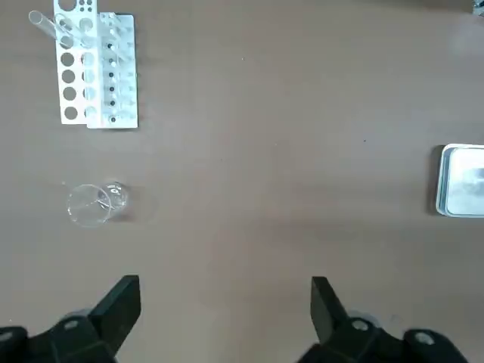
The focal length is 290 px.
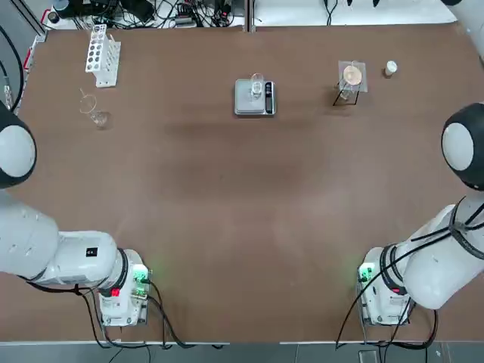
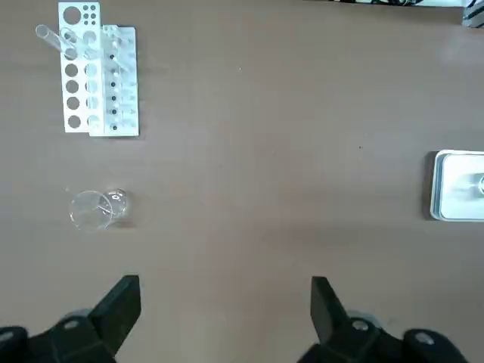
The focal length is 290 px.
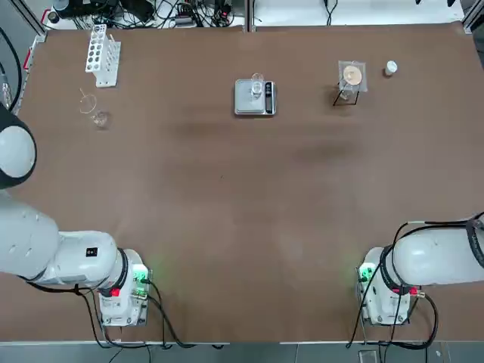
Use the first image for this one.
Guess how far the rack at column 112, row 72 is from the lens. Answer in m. 0.578
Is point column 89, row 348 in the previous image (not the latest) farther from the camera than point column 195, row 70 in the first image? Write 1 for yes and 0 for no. 0
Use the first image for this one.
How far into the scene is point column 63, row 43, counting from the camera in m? 0.483
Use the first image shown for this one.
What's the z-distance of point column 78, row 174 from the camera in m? 0.605
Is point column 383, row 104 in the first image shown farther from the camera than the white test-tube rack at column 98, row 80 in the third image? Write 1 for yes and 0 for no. 1
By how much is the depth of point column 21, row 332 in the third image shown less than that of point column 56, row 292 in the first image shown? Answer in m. 0.536
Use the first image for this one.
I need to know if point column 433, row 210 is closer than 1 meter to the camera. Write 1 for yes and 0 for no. 1
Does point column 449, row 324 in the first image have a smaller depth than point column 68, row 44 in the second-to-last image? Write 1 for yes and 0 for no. 0
